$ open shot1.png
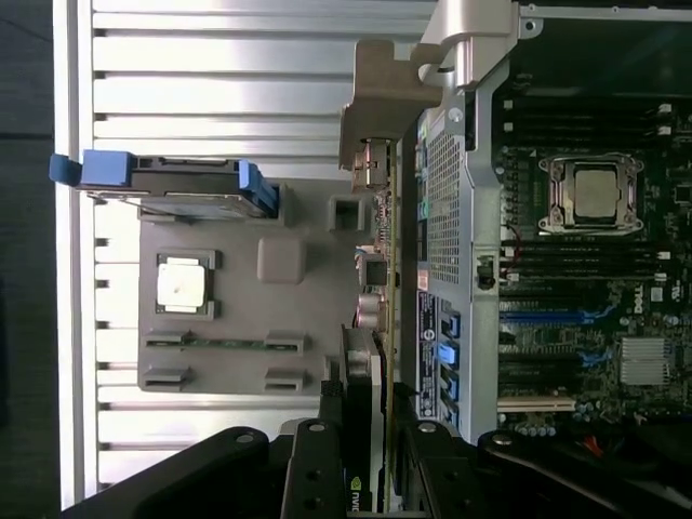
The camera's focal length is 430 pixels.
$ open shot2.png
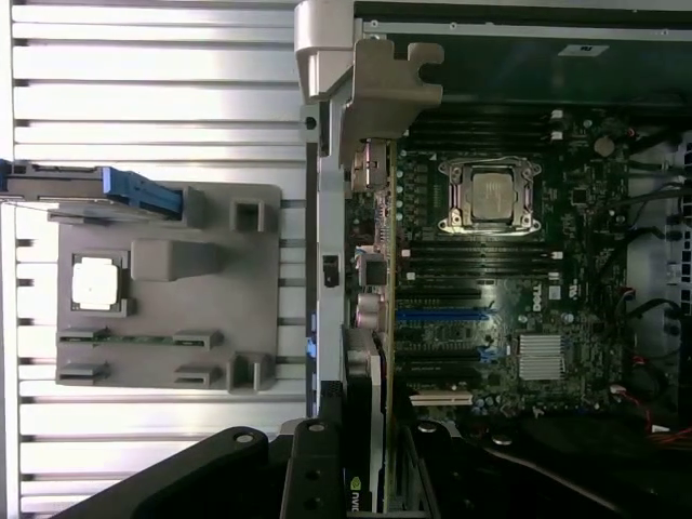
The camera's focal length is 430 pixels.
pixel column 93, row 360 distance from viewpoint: 16.7 inches.
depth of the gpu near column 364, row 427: 5.0 inches.
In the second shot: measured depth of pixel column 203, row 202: 16.6 inches.
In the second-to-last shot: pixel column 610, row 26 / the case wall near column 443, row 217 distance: 6.0 inches.
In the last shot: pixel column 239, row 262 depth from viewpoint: 16.8 inches.
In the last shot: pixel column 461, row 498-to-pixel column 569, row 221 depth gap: 13.6 inches.
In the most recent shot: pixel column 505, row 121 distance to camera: 16.3 inches.
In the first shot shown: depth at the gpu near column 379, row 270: 5.6 inches.
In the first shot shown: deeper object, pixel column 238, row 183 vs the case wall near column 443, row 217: The case wall near column 443, row 217.
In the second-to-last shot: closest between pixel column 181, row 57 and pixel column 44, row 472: Pixel column 181, row 57.
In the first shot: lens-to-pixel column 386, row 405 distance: 5.1 inches.
